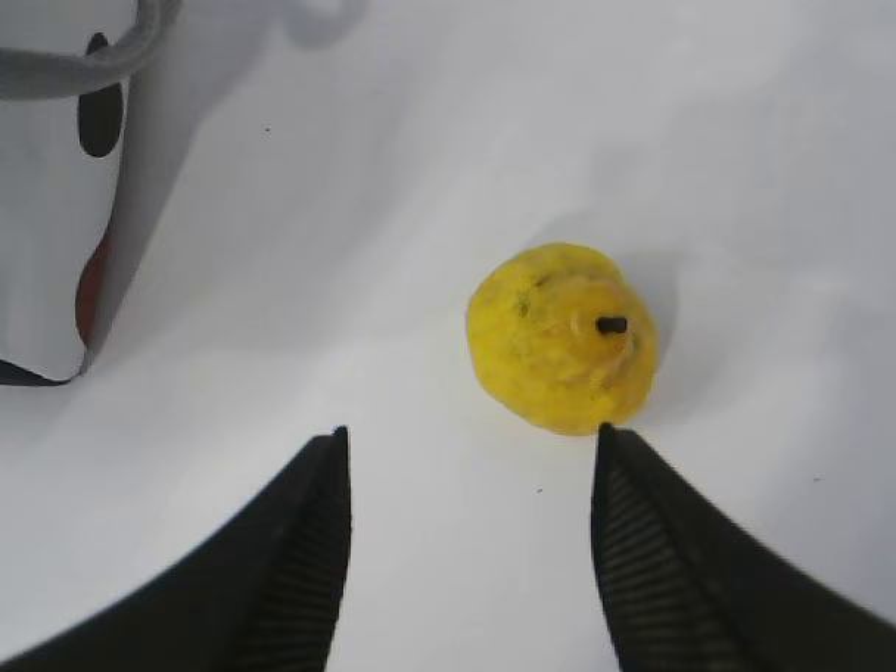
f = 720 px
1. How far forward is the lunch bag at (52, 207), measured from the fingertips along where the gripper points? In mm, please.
178 mm forward.
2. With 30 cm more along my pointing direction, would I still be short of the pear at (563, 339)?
no
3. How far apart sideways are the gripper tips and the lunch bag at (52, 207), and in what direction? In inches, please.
My estimate is 6.1 in left.
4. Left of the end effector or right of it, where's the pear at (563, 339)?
Right, as far as I can tell.
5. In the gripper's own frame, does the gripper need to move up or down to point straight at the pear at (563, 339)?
It's down in the gripper's frame.
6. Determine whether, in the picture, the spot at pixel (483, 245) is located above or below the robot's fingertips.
In the picture, the spot at pixel (483, 245) is above the robot's fingertips.
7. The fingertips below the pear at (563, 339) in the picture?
Yes.
